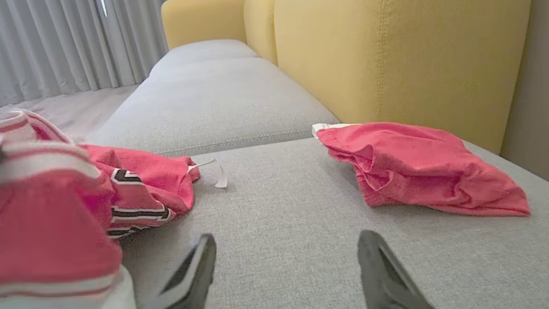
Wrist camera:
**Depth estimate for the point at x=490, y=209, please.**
30.4 centimetres.

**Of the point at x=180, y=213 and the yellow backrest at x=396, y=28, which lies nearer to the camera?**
The point at x=180, y=213.

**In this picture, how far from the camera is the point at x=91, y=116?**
260.0 centimetres.

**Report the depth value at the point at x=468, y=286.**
23.1 centimetres.

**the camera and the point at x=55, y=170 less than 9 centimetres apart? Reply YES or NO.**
NO.

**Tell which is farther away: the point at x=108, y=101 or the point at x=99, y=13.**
The point at x=99, y=13.

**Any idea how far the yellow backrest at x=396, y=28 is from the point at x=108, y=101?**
285.0 centimetres.

